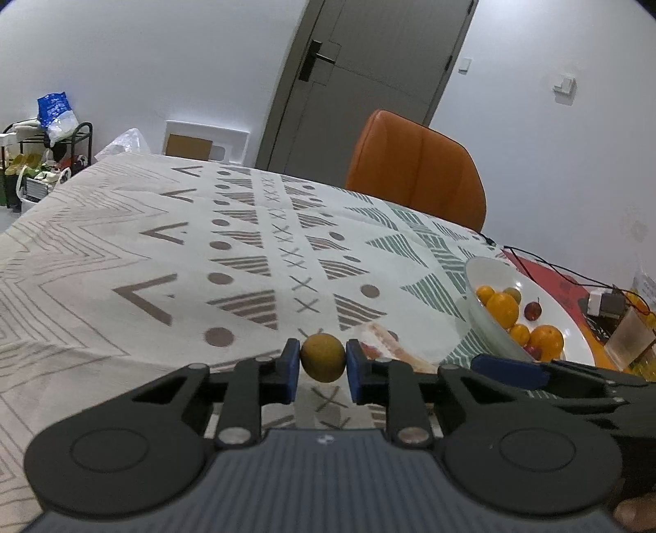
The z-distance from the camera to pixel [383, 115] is 26.4 in.
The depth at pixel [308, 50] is 48.5 in.
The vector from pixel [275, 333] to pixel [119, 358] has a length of 4.1 in.
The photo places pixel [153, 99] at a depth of 47.2 in.
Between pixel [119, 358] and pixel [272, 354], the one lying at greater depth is pixel [272, 354].
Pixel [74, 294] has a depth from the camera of 5.9 in.
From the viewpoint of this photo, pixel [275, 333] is 7.8 in away.
